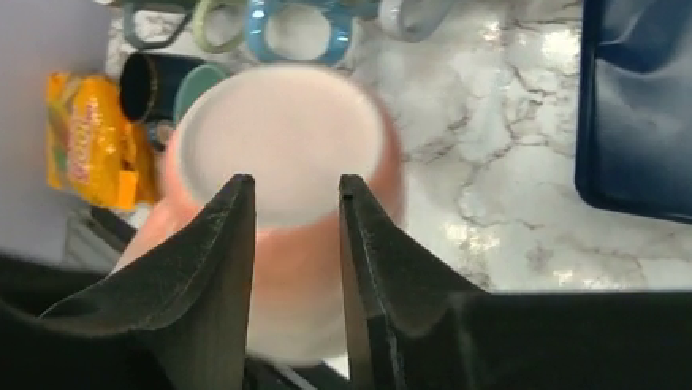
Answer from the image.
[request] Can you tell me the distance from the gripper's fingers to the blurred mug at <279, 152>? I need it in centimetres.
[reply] about 5.8 centimetres
